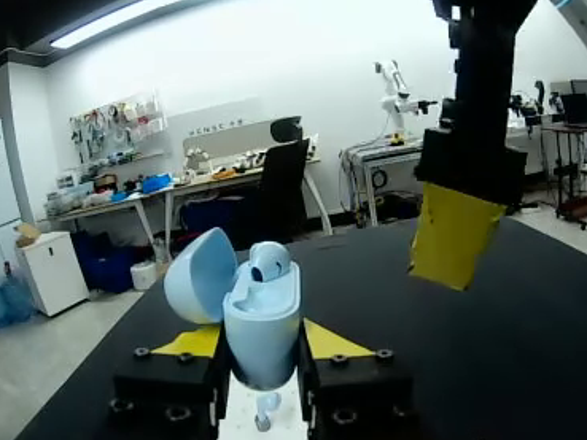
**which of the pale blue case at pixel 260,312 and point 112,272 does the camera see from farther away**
point 112,272

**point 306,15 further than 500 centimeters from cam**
nope

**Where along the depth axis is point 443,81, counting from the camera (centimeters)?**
278.9 centimeters

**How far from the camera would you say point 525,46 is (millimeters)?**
2604 millimeters

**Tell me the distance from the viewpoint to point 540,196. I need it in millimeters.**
2730 millimeters

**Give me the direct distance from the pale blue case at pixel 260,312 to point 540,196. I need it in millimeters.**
3652 millimeters

